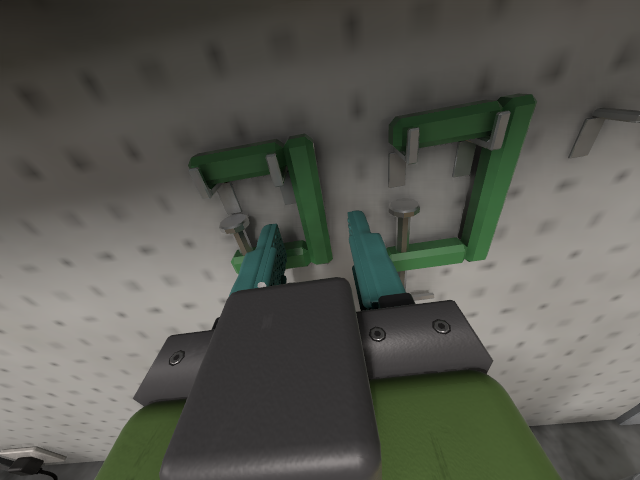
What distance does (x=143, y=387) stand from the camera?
64mm

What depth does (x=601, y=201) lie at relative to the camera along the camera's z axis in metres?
0.181

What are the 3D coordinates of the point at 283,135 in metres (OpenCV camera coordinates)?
(-0.024, -0.068, 0.149)

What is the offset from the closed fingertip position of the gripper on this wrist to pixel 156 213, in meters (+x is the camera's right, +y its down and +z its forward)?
(-0.125, -0.017, 0.021)

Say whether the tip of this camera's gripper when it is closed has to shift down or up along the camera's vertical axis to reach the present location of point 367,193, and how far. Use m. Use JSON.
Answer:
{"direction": "up", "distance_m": 0.032}

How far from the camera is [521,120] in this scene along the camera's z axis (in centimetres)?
12.6

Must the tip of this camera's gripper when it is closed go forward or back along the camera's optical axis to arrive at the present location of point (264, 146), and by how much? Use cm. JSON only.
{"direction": "back", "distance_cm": 2.4}

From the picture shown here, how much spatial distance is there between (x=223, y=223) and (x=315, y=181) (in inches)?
2.96

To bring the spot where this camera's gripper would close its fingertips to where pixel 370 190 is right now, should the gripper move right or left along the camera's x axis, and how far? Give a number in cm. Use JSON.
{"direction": "right", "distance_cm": 4.1}

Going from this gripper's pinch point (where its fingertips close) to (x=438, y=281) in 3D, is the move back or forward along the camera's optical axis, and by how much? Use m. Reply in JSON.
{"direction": "forward", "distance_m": 0.071}

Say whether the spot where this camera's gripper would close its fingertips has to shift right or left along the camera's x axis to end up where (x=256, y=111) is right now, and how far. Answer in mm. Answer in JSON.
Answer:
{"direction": "left", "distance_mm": 36}

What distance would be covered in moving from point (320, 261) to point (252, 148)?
0.308 feet

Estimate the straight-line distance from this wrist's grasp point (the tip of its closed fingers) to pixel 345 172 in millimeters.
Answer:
50

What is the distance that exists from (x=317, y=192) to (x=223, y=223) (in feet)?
0.241

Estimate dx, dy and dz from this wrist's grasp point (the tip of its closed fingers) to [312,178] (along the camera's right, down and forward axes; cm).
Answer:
(-0.2, -3.5, -1.5)

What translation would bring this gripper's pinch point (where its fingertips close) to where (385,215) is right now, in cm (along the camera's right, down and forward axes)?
(5.6, -1.6, 2.6)

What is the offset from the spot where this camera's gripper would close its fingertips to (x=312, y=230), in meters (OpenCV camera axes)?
(-0.002, -0.003, 0.006)

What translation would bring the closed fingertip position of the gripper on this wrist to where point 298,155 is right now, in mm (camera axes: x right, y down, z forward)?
(-10, -46, -24)

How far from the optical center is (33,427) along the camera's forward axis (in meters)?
0.425

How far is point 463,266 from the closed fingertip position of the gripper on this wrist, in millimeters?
155
